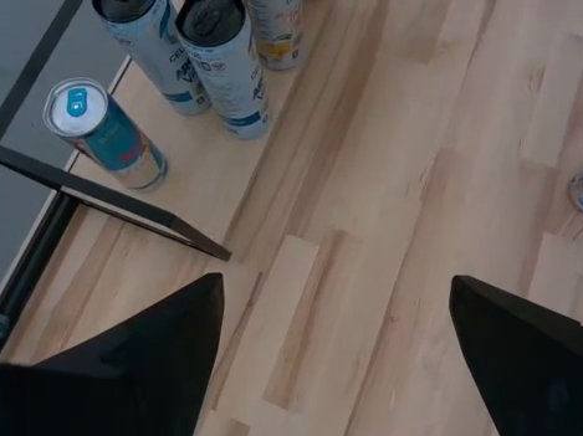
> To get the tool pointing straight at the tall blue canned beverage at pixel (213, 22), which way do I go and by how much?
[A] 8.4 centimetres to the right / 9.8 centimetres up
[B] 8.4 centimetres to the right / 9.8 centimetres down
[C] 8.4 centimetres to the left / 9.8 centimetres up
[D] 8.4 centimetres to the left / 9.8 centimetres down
C
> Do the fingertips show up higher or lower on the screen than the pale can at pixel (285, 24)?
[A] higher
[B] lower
B
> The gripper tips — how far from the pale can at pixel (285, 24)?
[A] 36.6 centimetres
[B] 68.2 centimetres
A
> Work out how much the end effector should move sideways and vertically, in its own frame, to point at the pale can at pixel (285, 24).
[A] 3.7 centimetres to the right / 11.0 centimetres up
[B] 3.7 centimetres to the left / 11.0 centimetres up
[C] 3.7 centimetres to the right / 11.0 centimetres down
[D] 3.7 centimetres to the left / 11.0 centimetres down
B
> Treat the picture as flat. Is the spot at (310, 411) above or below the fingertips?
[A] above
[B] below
B
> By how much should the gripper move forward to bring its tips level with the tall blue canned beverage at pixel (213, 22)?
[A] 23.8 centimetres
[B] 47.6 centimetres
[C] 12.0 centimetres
A
